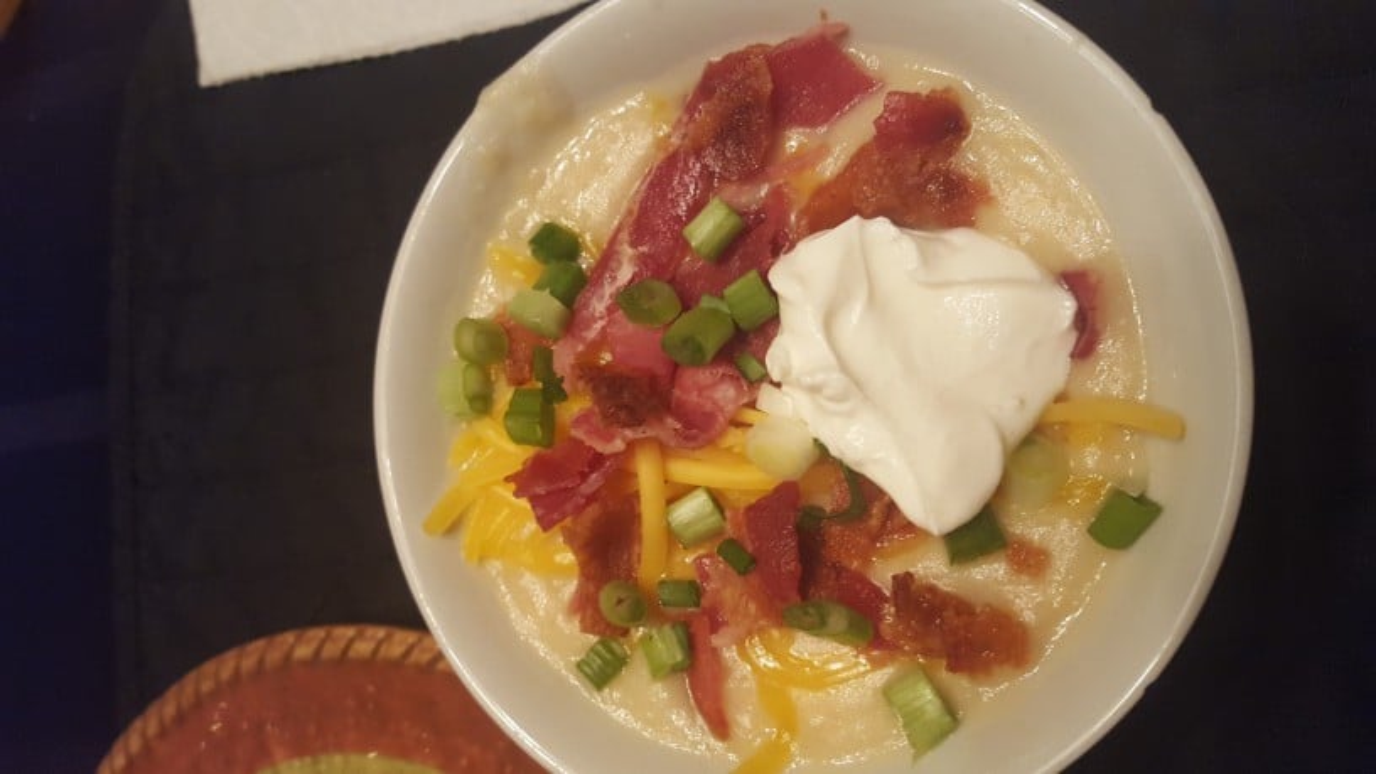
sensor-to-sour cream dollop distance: 23.6 cm
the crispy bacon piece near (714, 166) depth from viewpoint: 25.1 cm
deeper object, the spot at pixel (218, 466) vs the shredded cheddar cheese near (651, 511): the spot at pixel (218, 466)
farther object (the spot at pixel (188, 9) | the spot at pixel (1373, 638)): the spot at pixel (188, 9)
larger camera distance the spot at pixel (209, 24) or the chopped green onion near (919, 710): the spot at pixel (209, 24)
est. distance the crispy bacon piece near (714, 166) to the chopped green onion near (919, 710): 8.3 cm
